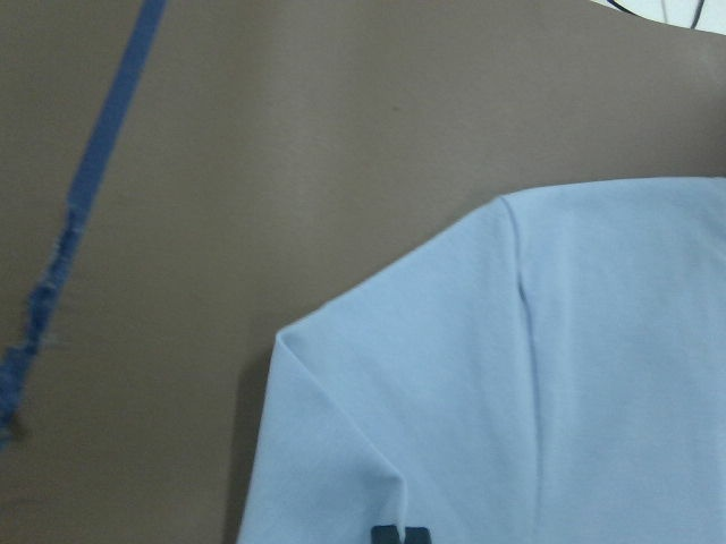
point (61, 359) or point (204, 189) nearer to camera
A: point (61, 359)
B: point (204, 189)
A
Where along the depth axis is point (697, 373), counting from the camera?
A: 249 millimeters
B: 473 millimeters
A
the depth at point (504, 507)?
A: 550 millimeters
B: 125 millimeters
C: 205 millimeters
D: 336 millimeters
C
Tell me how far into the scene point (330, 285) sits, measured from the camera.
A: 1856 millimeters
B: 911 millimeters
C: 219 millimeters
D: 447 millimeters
C
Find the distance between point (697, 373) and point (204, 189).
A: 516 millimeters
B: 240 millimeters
B
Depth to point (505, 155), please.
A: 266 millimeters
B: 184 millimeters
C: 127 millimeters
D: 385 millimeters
A
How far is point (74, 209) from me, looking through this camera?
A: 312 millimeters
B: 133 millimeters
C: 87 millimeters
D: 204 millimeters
D
